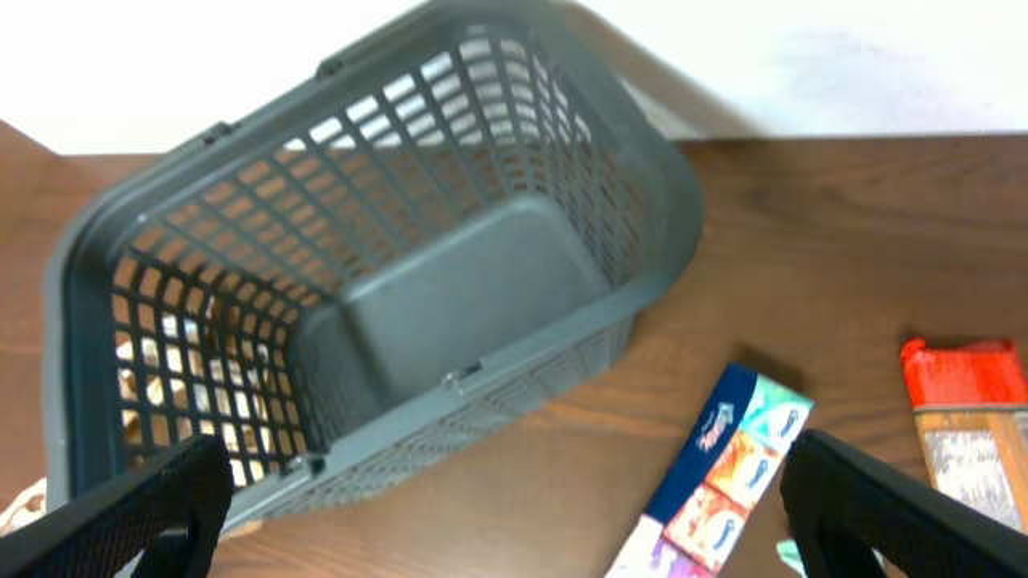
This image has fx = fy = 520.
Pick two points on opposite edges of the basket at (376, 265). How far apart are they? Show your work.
Real span ≈ 43.2 cm
Edges: (47, 449), (641, 116)
Apparent span = √((641 − 47)² + (449 − 116)²) = 681 px
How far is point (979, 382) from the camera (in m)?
0.43
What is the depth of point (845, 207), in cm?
54.5
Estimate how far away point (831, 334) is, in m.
0.50
